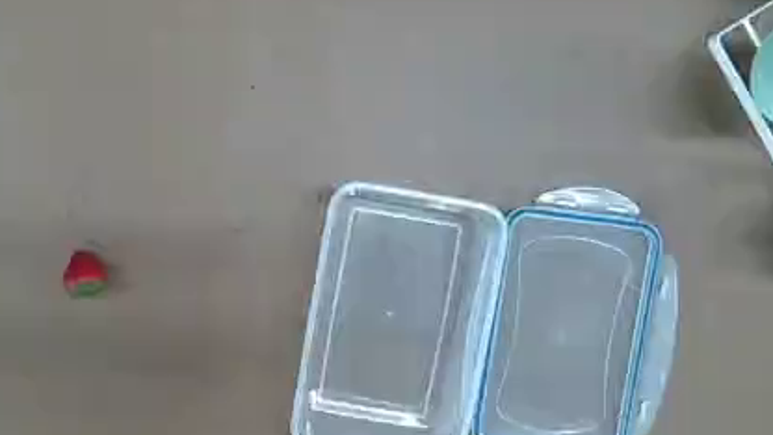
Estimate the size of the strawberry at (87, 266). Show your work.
Actual size: about 3.7 cm
Edges: (87, 250), (87, 296)
Size in pixels = 296 - 250 = 46 px
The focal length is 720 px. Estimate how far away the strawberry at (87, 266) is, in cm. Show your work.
Depth = focal length * actual size / size in pixels = 720 * 3.7 / 46 = 57.9 cm
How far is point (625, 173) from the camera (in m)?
0.573
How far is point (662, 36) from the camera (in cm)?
56.2
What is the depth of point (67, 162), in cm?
57.2
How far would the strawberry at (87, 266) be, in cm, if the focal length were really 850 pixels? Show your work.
Depth = focal length * actual size / size in pixels = 850 * 3.7 / 46 = 68.4 cm
